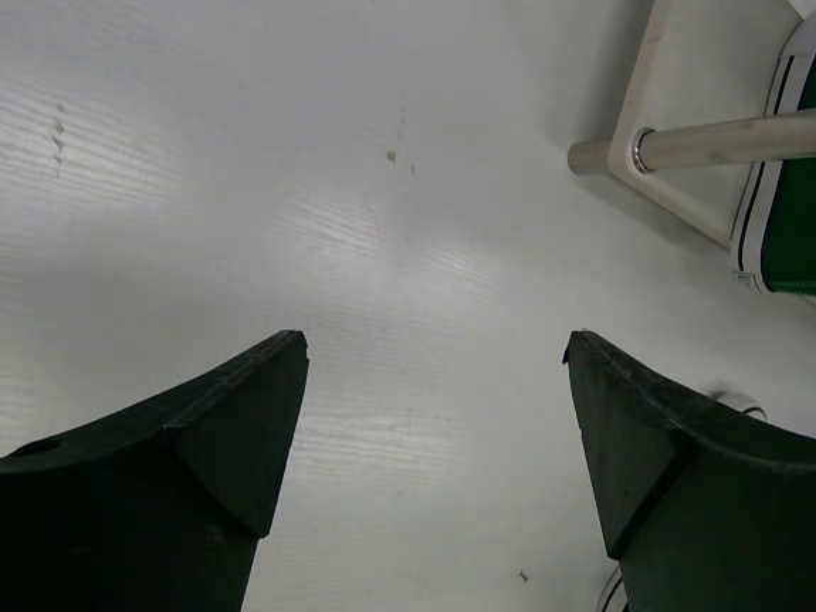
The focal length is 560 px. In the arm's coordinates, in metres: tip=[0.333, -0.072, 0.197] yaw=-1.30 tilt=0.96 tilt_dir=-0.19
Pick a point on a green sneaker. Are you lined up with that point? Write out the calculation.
Green sneaker: pixel (799, 225)
Going straight down, the gripper lands at: (267, 292)
Offset right in the picture: about 0.353 m
Offset up in the picture: about 0.039 m
Picture right, in the arm's axes = (cos(yaw), sin(yaw)) = (cos(-1.30), sin(-1.30)) = (0.267, -0.964)
Picture up, in the arm's axes = (-sin(yaw), cos(yaw)) = (0.964, 0.267)
Move = offset right * picture right + offset up * picture up = 0.353 * (0.267, -0.964) + 0.039 * (0.964, 0.267) = (0.132, -0.330) m
Goal = tip + move = (0.333, -0.072) + (0.132, -0.330) = (0.465, -0.402) m
Distance to move = sqrt(0.132^2 + (-0.330)^2) = 0.355 m
Lined up (within 0.02 m)? 0.355 >= 0.02, so no
